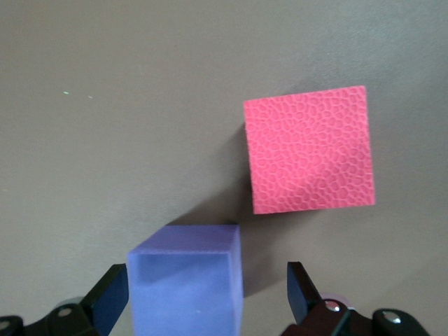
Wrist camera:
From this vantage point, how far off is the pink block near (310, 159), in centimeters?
13.7 centimeters

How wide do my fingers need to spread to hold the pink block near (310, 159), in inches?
2.3 inches

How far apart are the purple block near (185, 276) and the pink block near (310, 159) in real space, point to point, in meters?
0.092 meters

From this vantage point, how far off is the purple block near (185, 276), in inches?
5.8 inches

